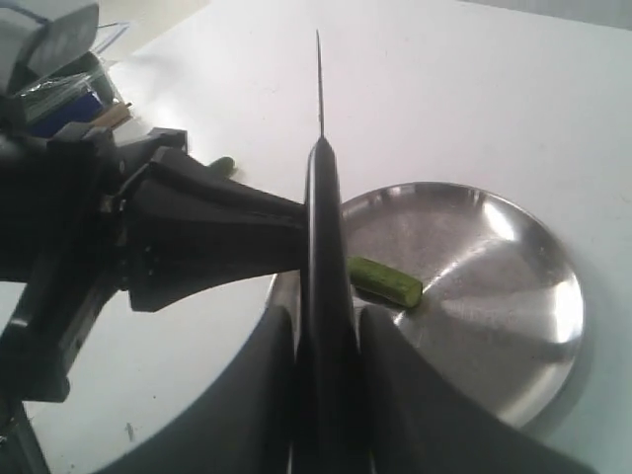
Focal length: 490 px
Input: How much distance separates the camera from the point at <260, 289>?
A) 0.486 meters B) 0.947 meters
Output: A) 0.486 meters
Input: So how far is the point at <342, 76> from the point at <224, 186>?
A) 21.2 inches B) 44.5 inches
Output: A) 21.2 inches
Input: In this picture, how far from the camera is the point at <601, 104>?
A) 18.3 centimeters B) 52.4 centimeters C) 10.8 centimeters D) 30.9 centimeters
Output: B) 52.4 centimeters
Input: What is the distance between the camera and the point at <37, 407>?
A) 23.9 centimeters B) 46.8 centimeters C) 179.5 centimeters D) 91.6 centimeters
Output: B) 46.8 centimeters
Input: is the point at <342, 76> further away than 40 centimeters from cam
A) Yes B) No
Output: A) Yes
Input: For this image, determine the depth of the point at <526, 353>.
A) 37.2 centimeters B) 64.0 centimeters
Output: A) 37.2 centimeters
